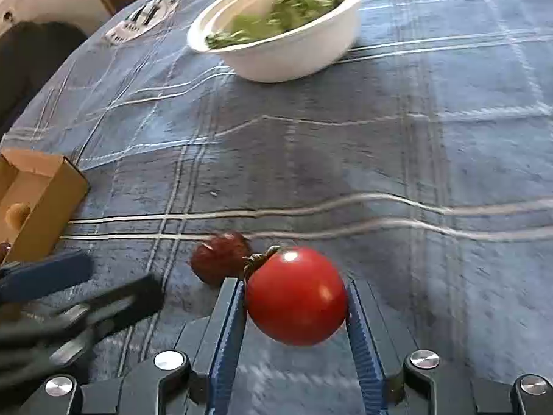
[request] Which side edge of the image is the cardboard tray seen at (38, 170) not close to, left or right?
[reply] Right.
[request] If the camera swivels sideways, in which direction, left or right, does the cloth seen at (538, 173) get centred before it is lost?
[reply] Right.
